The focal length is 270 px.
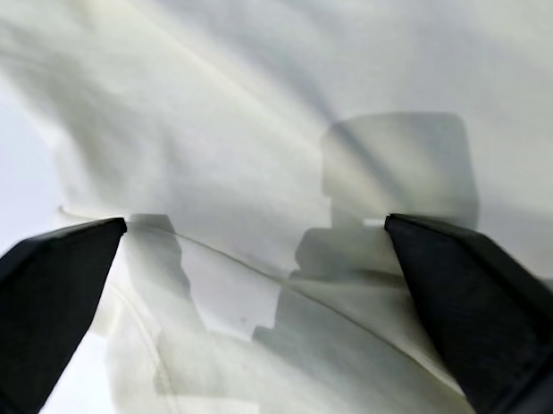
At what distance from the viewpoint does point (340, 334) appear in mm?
87

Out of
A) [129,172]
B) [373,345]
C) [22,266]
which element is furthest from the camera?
[129,172]

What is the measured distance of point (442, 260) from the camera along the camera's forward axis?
6.8cm

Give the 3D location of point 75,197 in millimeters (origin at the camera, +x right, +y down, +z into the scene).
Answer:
(-85, -4, 114)

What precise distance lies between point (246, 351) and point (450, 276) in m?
0.07

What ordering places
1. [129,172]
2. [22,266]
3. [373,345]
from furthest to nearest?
[129,172], [373,345], [22,266]

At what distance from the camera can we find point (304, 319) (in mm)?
93

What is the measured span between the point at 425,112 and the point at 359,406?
94mm

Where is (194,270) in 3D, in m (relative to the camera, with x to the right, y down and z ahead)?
(-0.032, 0.025, 0.105)

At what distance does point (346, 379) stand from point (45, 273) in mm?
85

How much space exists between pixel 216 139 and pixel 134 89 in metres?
0.05

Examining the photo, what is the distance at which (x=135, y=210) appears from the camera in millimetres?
113

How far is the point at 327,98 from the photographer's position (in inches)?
3.93

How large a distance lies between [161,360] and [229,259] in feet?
0.16

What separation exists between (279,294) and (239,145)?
0.06 meters

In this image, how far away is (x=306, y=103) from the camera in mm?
101

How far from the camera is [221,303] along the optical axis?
0.332 ft

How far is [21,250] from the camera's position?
61mm

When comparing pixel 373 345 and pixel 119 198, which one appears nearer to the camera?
pixel 373 345

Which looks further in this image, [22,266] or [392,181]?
[392,181]

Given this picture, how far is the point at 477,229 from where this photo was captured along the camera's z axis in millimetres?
85

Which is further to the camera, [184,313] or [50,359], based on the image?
[184,313]

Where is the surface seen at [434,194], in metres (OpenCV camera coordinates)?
(0.052, -0.004, 0.089)
